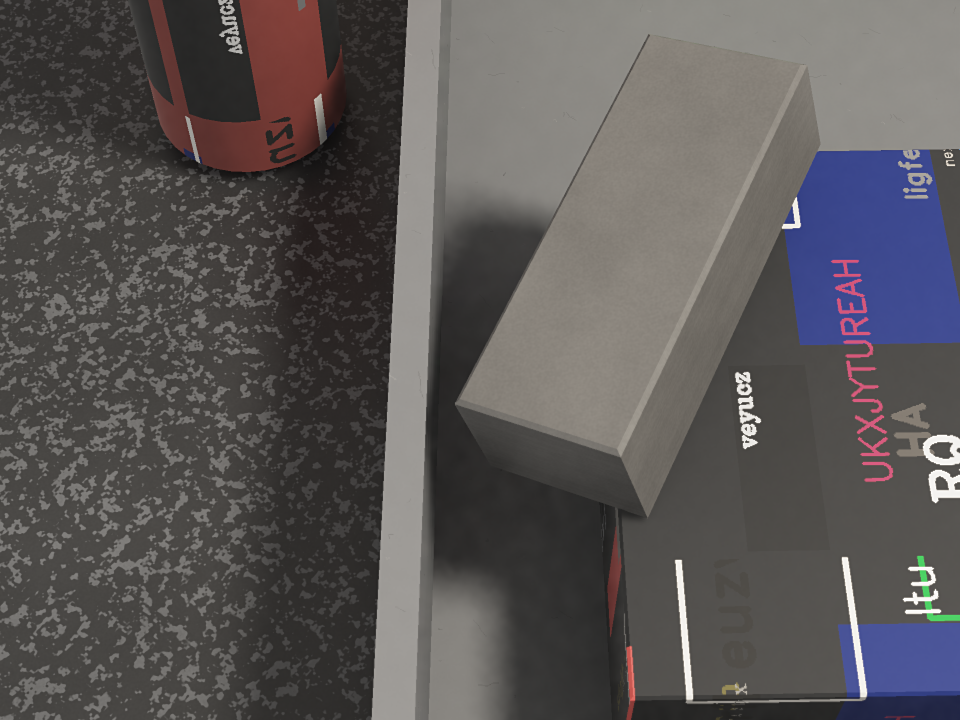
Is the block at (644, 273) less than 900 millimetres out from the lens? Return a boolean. True
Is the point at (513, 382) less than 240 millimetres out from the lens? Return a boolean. False
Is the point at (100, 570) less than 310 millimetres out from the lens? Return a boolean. False
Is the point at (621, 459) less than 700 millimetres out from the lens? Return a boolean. True
